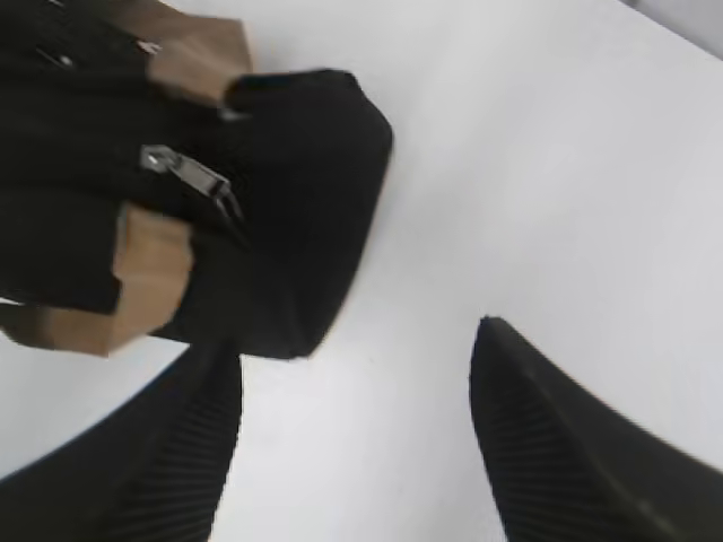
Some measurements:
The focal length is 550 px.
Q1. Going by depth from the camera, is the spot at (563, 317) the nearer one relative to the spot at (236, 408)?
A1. nope

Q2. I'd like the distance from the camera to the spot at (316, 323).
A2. approximately 34.6 cm

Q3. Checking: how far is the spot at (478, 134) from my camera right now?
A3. approximately 35.5 cm

